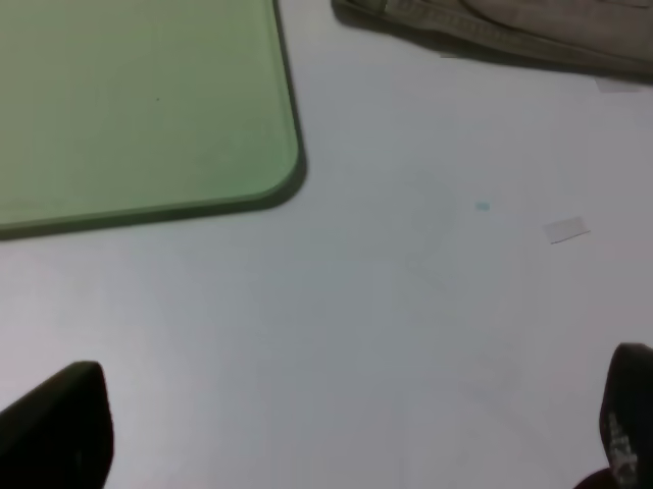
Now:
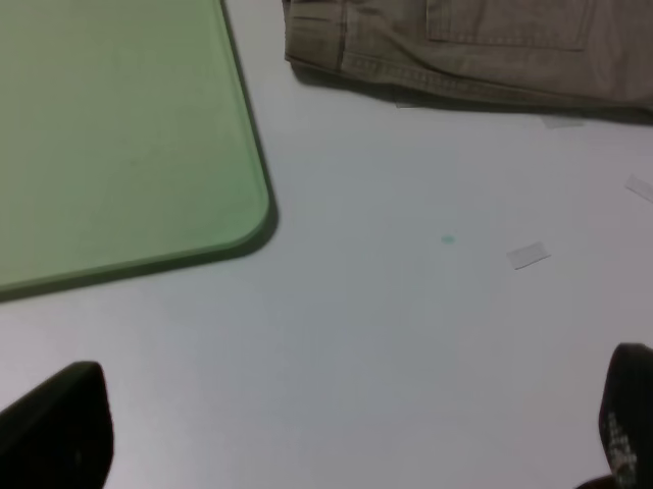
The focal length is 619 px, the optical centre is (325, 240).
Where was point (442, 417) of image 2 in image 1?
[459, 390]
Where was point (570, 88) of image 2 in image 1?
[630, 49]
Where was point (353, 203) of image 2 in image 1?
[386, 160]
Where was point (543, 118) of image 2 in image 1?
[596, 80]
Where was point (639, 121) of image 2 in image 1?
out of view
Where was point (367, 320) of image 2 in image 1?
[391, 285]
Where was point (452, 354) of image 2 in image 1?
[475, 327]
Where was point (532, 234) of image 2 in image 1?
[571, 207]
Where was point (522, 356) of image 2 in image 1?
[548, 334]
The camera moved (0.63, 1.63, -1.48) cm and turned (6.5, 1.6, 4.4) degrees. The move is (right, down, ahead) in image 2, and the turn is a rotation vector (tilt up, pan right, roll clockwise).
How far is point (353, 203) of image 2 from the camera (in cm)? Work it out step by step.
Match in image 1: (386, 160)
Lens distortion: small
With the camera's turn undone = (386, 160) rotated by (-6.5, -1.6, -4.4) degrees = (365, 227)
Parallax in y = 227 - 203 = 24 px
Pixels from centre = 227 - 240 = -13 px
Depth = (focal length * move down - pixels from centre * move ahead) / parallax = (619 * 1.63 - (-13) * (-1.48)) / 24 = (1008.97 - 19.24) / 24 = 989.73 / 24 = 41.2 cm
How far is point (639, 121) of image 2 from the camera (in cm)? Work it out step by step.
Match in image 1: out of view, so can't triangulate
Depth by eye: about 45.8 cm
